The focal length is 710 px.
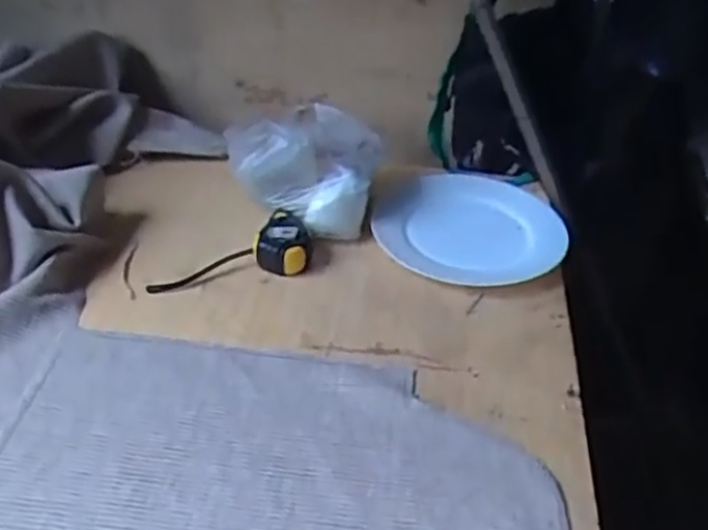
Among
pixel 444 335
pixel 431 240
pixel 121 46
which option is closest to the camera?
pixel 444 335

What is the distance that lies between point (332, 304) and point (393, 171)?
0.918 ft

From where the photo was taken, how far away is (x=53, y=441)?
63.6 cm

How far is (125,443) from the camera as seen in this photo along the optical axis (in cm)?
63.2

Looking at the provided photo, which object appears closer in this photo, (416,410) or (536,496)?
(536,496)

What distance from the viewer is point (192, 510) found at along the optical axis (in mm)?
582

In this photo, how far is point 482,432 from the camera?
67.6 centimetres

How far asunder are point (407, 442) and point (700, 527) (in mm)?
1623

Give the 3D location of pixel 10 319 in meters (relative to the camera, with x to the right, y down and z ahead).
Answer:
(-0.358, 0.057, 0.729)

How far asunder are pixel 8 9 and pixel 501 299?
1024mm

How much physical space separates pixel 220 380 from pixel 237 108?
62.7 cm

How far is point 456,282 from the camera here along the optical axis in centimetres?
82.8

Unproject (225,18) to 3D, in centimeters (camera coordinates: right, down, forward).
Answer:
(-22.1, -42.6, 120.9)

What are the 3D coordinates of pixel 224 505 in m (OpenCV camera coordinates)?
(-0.108, 0.201, 0.588)

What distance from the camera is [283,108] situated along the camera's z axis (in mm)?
1140

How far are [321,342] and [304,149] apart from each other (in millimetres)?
252

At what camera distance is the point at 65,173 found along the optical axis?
2.687ft

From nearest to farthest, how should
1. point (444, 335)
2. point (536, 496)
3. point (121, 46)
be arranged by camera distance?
point (536, 496)
point (444, 335)
point (121, 46)

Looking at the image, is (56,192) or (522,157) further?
(522,157)

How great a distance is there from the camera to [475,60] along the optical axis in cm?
98.4

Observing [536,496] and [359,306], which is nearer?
[536,496]

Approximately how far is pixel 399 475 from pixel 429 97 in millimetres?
698

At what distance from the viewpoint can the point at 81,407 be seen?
668 mm
